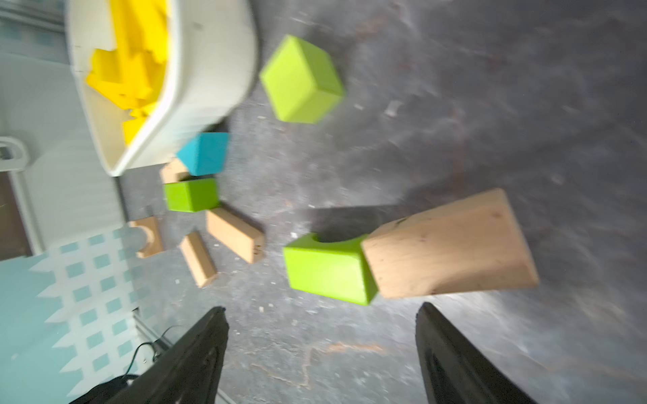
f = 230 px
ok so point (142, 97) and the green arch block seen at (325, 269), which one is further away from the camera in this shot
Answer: point (142, 97)
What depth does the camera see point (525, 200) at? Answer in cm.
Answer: roughly 9.6 centimeters
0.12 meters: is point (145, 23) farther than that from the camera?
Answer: yes
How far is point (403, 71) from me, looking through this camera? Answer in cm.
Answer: roughly 11.4 centimeters
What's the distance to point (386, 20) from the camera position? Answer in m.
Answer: roughly 0.115 meters
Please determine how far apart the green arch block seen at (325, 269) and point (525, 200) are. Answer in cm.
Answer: roughly 10.0 centimeters
